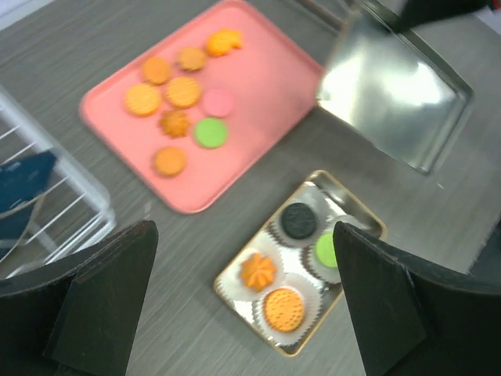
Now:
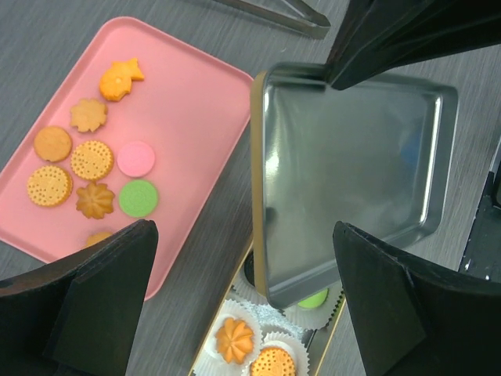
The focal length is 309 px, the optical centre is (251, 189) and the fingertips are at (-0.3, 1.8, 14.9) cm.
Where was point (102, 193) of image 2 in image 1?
[183, 119]
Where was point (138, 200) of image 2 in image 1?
[210, 133]
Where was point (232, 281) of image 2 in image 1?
[270, 218]
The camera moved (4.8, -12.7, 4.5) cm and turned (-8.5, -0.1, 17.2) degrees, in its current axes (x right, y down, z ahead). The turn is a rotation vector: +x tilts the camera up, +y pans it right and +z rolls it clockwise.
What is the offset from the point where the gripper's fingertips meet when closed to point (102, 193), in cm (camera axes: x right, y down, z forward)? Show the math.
In image 1: (183, 119)
Lens distortion: small
With the camera's turn undone = (183, 119) rotated by (8.5, 0.1, -17.2) degrees = (155, 94)
Parallax in y = 94 - 193 = -99 px
Pixels from centre = 94 - 189 = -95 px
Depth = (focal length * move down - pixels from centre * move ahead) / parallax = (309 * (-12.7) - (-95) * 4.5) / (-99) = (-3924.3 - (-427.5)) / (-99) = -3496.8 / (-99) = 35.3 cm
Right of the camera = (x - centre x) * depth / focal length = (102 - 251) * 35.3 / 309 = -17.0 cm
Down from the camera = (y - centre y) * depth / focal length = (193 - 189) * 35.3 / 309 = 0.5 cm
From the fingertips = (right, down, depth) - fingertips = (-17.0, 0.5, 35.3) - (-0.3, 1.8, 14.9) = (-16.7, -1.3, 20.4) cm
Between the fingers? no
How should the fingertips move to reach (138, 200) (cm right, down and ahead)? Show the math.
In image 1: (210, 133)
Lens distortion: small
With the camera's turn undone = (210, 133) rotated by (8.5, 0.1, -17.2) degrees = (187, 100)
Parallax in y = 100 - 200 = -100 px
Pixels from centre = 100 - 189 = -89 px
Depth = (focal length * move down - pixels from centre * move ahead) / parallax = (309 * (-12.7) - (-89) * 4.5) / (-100) = (-3924.3 - (-400.5)) / (-100) = -3523.8 / (-100) = 35.2 cm
Right of the camera = (x - centre x) * depth / focal length = (138 - 251) * 35.2 / 309 = -12.9 cm
Down from the camera = (y - centre y) * depth / focal length = (200 - 189) * 35.2 / 309 = 1.3 cm
From the fingertips = (right, down, depth) - fingertips = (-12.9, 1.3, 35.2) - (-0.3, 1.8, 14.9) = (-12.6, -0.5, 20.3) cm
Between the fingers? no
